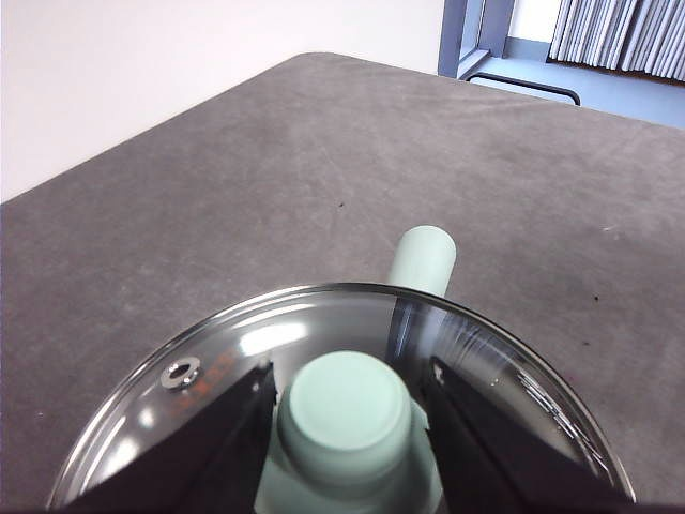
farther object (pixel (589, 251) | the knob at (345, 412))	pixel (589, 251)
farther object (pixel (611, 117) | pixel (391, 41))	pixel (391, 41)
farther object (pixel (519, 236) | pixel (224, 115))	pixel (224, 115)
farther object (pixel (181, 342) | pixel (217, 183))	pixel (217, 183)
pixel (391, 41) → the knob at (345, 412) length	114.7 cm
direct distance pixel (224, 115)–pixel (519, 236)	40.9 cm
